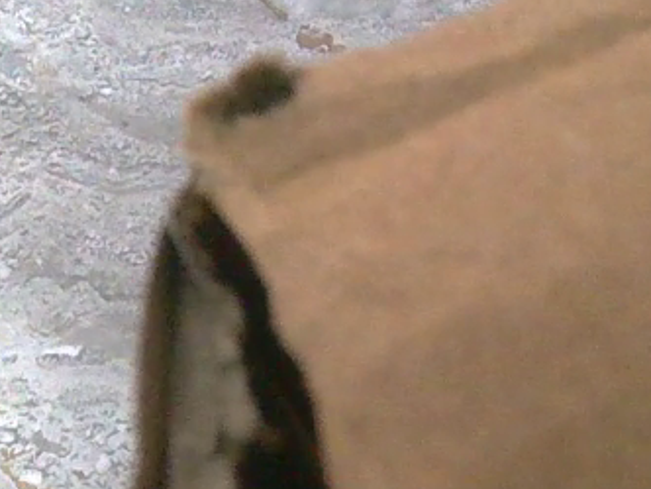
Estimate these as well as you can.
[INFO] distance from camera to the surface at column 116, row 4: 20.3 cm
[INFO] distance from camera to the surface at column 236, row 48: 19.4 cm
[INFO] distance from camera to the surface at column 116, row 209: 18.9 cm
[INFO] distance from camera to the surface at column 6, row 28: 20.7 cm
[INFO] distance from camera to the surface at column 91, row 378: 18.0 cm
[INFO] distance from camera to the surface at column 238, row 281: 12.0 cm
